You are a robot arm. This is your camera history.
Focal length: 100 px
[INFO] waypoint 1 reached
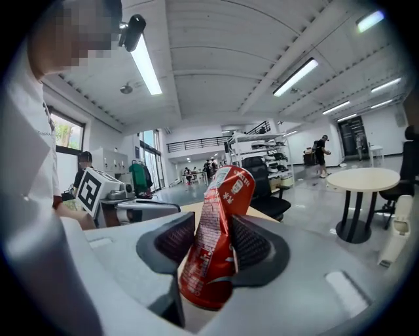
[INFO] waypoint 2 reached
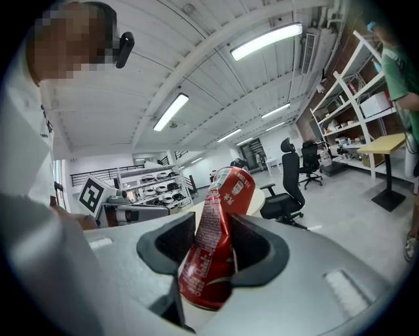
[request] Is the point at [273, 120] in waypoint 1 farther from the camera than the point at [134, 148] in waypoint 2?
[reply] Yep
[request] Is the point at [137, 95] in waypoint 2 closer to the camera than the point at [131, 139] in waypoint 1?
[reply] Yep
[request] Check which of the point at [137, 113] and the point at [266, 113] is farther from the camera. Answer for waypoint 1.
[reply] point at [266, 113]
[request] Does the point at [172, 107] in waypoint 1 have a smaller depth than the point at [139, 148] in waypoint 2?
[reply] Yep
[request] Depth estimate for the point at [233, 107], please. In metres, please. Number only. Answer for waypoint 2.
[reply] 2.61
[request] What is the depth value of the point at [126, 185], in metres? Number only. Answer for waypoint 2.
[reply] 1.89
